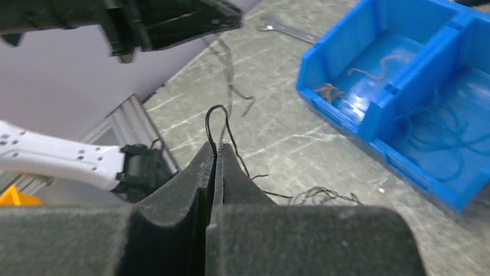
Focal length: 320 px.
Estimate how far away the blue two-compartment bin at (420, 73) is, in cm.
45.2
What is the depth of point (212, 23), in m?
0.27
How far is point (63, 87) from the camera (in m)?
0.73
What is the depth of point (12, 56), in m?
0.63
